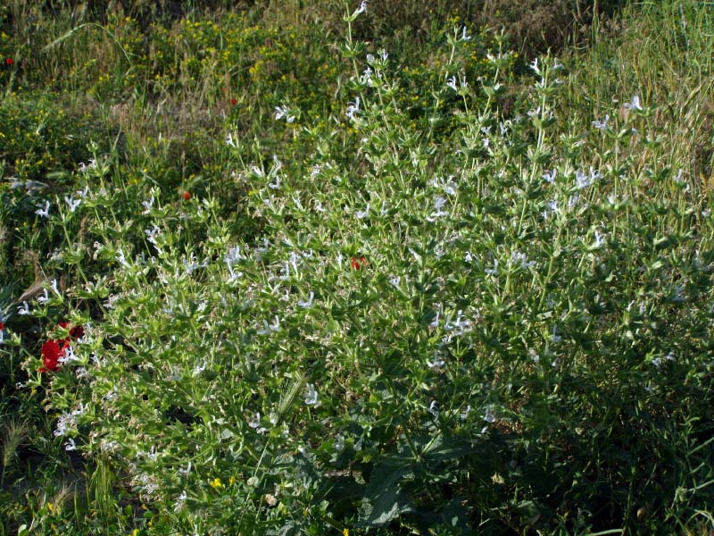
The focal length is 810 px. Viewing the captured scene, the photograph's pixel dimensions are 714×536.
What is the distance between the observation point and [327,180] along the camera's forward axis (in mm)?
2488

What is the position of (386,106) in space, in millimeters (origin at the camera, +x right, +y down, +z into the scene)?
(90, -484, 2438)

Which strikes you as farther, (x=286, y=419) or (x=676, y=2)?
(x=676, y=2)

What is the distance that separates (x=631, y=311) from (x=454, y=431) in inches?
22.1

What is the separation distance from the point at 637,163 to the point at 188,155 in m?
2.42

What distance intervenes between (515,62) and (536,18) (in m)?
0.46

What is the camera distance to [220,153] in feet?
14.8

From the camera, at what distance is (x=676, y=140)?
3.77 meters

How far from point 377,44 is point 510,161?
292cm

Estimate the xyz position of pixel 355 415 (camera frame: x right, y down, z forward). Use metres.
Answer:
(0.00, 0.40, 2.18)

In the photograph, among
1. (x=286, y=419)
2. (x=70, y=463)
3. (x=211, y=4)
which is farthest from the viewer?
(x=211, y=4)

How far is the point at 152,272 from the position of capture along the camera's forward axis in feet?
12.7

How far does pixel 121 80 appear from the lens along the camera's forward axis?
530cm

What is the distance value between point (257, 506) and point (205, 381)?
42cm

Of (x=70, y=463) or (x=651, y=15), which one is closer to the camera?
(x=70, y=463)

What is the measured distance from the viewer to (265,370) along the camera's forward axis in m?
2.17

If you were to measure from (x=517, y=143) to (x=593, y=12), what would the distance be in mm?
4244

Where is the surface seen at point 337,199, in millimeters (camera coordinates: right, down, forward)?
(-58, -208, 2469)

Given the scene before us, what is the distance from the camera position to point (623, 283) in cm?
236

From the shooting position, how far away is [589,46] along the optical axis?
5.55m

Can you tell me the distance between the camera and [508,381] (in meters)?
2.16

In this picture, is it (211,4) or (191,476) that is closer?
(191,476)

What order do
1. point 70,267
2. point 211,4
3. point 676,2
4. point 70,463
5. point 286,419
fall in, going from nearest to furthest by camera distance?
point 286,419 < point 70,463 < point 70,267 < point 676,2 < point 211,4
